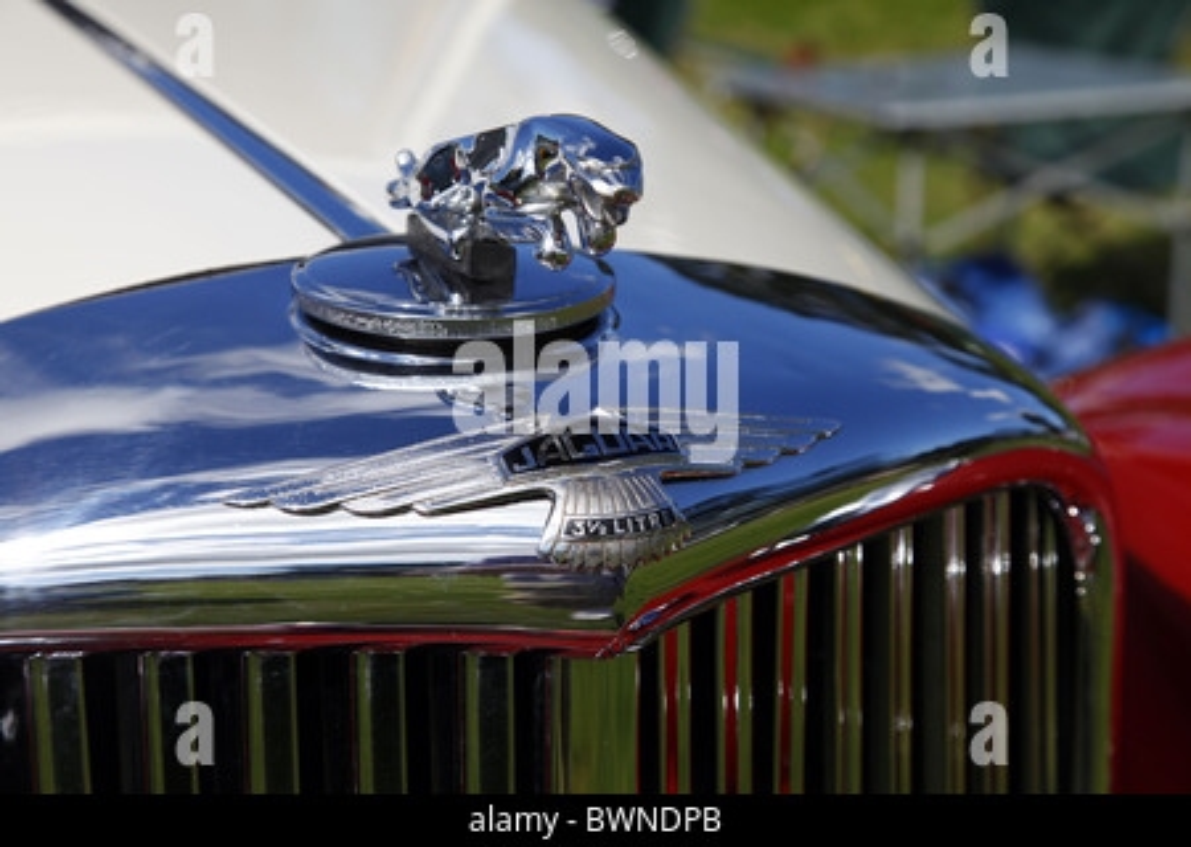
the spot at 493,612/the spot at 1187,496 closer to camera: spot at 493,612
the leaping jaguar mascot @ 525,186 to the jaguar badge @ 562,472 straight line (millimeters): 72
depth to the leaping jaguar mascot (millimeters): 582
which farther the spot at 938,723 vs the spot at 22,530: spot at 938,723
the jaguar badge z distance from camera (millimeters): 571
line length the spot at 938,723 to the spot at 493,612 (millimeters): 154
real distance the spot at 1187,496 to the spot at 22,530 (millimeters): 407
